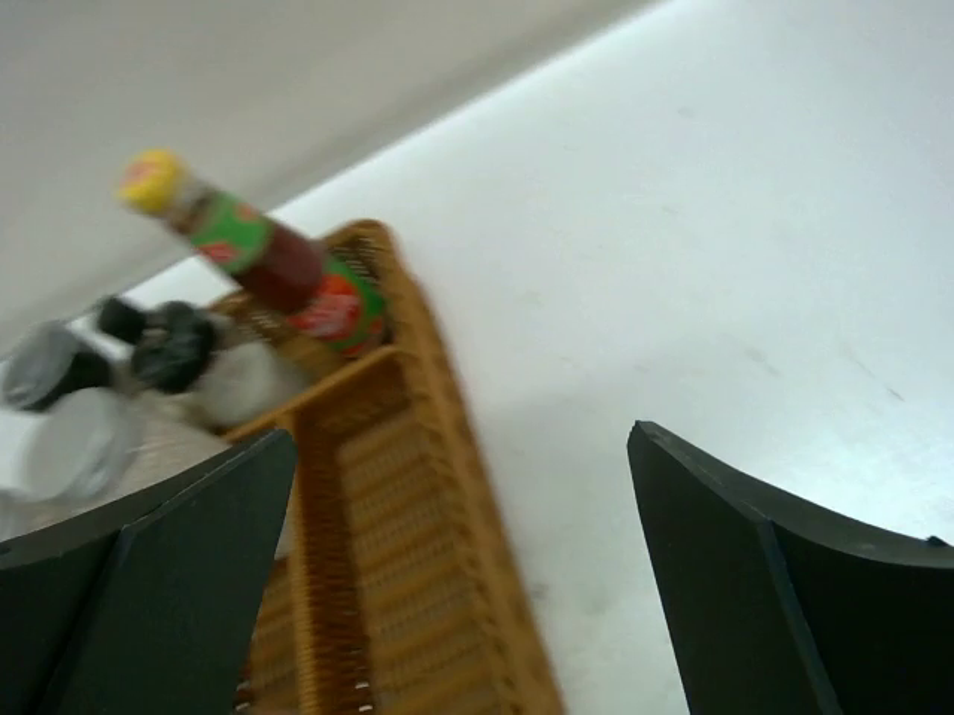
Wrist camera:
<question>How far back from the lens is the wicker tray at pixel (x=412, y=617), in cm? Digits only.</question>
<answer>32</answer>
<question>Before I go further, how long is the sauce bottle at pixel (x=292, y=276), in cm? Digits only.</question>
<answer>18</answer>
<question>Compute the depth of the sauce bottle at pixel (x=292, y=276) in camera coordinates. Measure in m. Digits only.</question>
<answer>0.34</answer>
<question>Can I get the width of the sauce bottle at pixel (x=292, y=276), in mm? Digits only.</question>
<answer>40</answer>
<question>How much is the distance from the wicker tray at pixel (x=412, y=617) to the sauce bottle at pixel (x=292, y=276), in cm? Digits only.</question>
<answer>20</answer>
